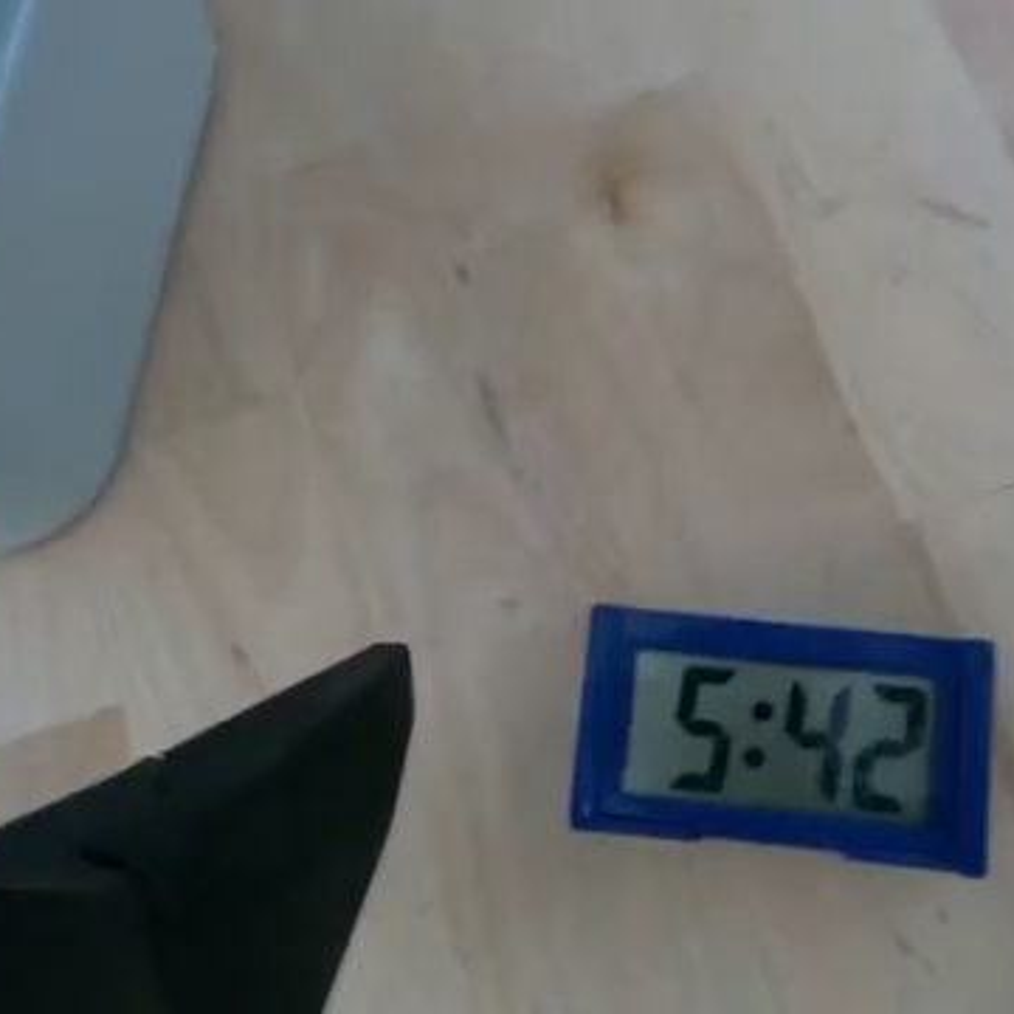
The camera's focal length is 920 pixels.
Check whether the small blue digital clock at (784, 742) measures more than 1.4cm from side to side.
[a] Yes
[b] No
[a]

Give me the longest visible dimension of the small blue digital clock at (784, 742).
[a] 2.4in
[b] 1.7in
[a]

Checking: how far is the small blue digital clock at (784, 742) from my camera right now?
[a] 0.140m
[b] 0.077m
[a]

